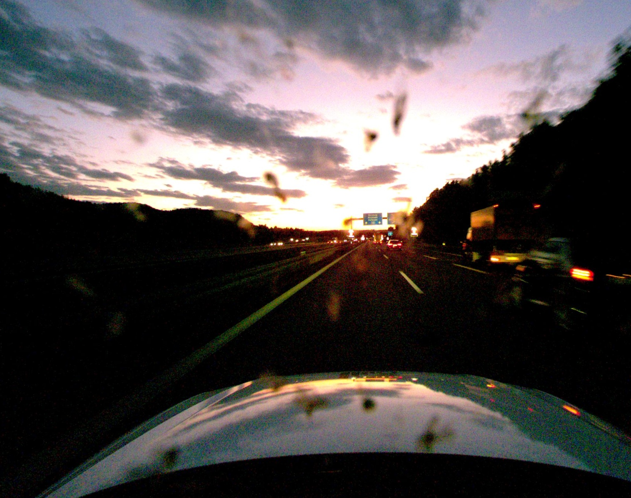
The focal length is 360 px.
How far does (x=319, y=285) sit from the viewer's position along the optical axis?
38.2 feet

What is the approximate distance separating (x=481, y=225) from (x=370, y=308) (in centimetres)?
1204

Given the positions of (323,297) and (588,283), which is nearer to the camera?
(588,283)

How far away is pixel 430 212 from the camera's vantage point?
71.9m

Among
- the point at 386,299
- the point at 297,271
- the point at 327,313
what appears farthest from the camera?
the point at 297,271

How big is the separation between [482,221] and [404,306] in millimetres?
11359

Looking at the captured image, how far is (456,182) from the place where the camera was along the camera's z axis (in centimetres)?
7225

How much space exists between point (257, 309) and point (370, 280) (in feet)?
19.5

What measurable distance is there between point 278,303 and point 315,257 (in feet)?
49.9

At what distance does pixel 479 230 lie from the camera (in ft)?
57.0

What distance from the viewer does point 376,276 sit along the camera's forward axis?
1428 cm

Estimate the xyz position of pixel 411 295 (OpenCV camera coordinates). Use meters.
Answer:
(2.49, 1.21, 9.18)

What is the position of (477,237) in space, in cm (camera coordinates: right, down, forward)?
(837, -58, 1778)

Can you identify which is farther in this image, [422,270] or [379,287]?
[422,270]

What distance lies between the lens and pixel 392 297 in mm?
9036

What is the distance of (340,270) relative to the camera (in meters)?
17.2

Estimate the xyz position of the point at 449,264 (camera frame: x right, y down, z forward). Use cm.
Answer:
(770, 89, 2000)

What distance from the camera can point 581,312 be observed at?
16.2 feet

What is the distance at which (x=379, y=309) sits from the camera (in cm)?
754

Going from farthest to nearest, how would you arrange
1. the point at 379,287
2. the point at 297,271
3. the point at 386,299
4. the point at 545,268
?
the point at 297,271 → the point at 379,287 → the point at 386,299 → the point at 545,268

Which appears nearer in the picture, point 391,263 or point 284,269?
point 284,269

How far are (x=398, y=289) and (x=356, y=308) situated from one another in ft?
9.84

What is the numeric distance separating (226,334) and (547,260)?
220 inches
